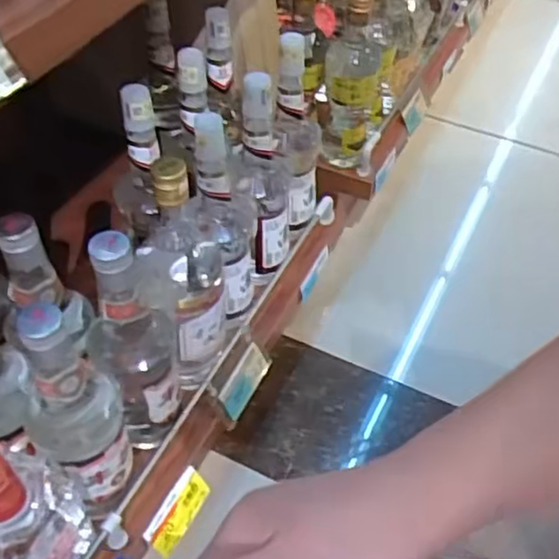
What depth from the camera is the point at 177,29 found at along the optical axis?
0.815m

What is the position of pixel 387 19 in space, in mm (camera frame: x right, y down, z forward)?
(153, -368, 963)

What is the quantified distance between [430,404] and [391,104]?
0.500 meters

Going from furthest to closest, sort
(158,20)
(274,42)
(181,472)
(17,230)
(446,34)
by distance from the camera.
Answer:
(446,34), (274,42), (158,20), (181,472), (17,230)

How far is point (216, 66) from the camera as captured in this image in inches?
31.30

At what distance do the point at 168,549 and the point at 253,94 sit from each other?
45.3cm

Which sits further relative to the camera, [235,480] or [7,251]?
[235,480]

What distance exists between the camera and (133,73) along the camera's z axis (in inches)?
34.17

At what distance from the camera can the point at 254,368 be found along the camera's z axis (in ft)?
2.518

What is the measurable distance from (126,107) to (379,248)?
0.609m

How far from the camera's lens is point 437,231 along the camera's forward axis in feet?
3.970

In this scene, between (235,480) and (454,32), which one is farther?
(454,32)

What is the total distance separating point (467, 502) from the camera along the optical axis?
0.274 meters

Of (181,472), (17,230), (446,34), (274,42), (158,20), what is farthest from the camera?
(446,34)

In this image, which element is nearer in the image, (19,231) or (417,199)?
(19,231)

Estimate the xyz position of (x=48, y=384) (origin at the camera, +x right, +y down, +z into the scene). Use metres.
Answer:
(-0.169, 0.077, 0.496)

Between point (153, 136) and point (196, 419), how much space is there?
0.293 metres

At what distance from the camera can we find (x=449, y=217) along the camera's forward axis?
4.049 feet

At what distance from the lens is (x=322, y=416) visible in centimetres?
89.5

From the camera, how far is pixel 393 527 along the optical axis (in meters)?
0.268

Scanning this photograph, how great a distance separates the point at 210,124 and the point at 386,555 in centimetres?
44.6

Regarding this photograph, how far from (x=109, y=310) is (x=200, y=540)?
395 millimetres

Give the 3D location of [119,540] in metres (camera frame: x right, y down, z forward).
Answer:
(-0.149, 0.242, 0.633)
